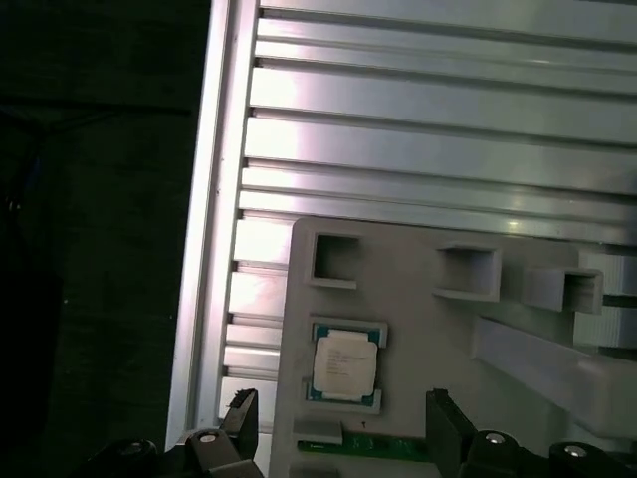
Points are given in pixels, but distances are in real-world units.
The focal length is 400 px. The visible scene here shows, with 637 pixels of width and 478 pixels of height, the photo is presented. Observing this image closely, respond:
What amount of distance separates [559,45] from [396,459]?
334 millimetres

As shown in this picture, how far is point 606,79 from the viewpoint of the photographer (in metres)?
0.305

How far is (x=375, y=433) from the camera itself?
0.289m

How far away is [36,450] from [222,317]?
1216 mm

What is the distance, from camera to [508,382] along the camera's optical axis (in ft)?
0.958

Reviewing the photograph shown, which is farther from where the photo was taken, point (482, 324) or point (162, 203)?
point (162, 203)

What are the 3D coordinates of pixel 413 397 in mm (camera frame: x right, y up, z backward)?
(71, -114, -291)

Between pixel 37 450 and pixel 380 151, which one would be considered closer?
pixel 380 151

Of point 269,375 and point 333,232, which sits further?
point 269,375

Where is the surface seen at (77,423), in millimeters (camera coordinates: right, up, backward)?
(-684, -511, -1111)

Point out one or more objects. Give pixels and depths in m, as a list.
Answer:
- floor (90,200): 1.131 m

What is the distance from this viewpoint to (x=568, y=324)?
0.295m

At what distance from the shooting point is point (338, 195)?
304 millimetres

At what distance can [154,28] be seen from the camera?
1.138 metres

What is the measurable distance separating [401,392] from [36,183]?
125.3 centimetres

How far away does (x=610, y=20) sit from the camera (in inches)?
12.05

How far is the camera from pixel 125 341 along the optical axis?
1.116m

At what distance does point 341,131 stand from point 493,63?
5.15 inches
